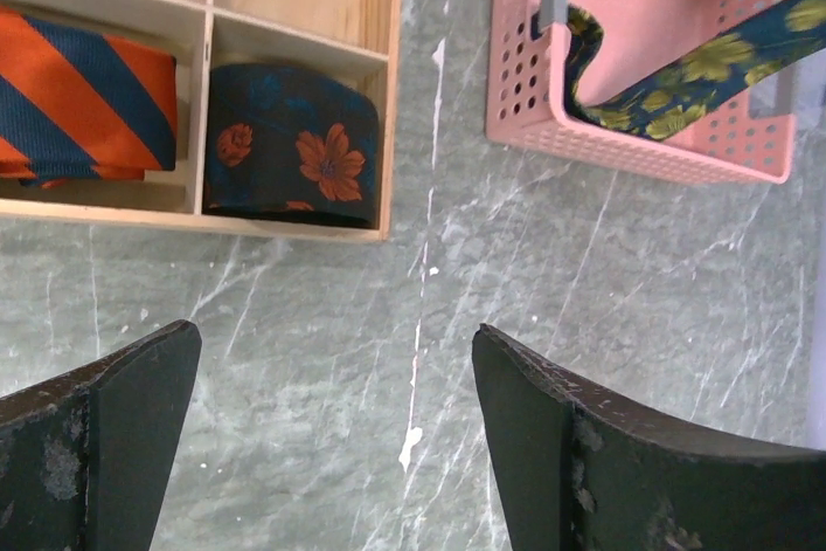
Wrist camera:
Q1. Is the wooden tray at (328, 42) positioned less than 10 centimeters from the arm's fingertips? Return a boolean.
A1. false

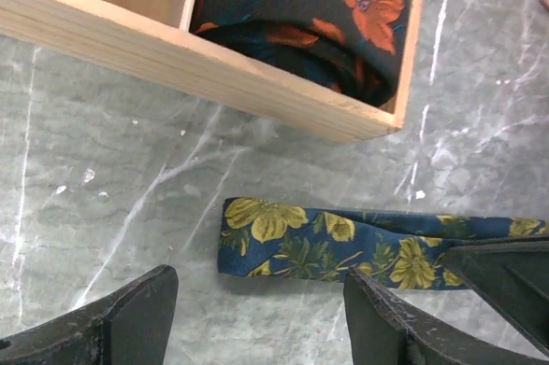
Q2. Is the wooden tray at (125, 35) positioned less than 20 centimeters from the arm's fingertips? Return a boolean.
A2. true

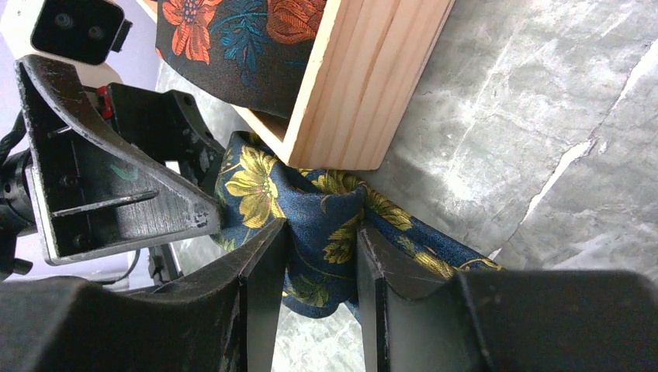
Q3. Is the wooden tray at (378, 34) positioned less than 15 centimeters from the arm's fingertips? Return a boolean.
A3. true

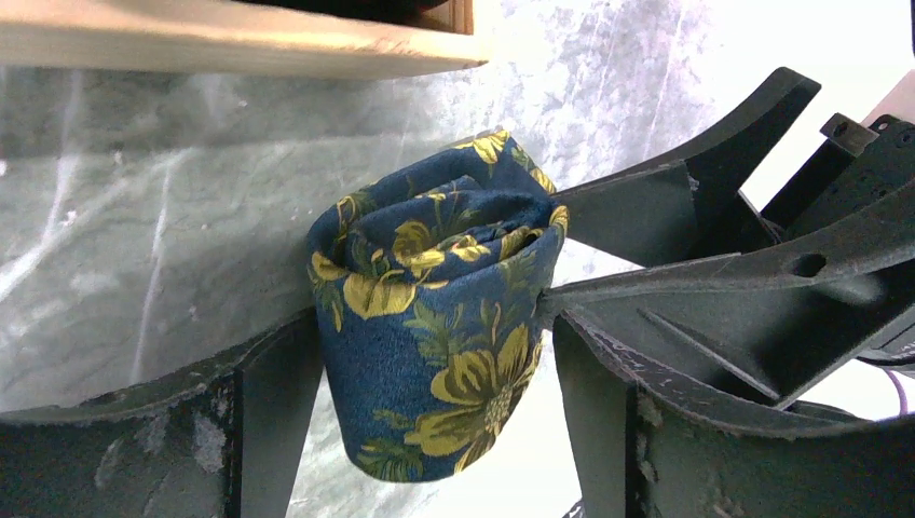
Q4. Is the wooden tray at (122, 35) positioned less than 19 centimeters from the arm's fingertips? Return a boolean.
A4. true

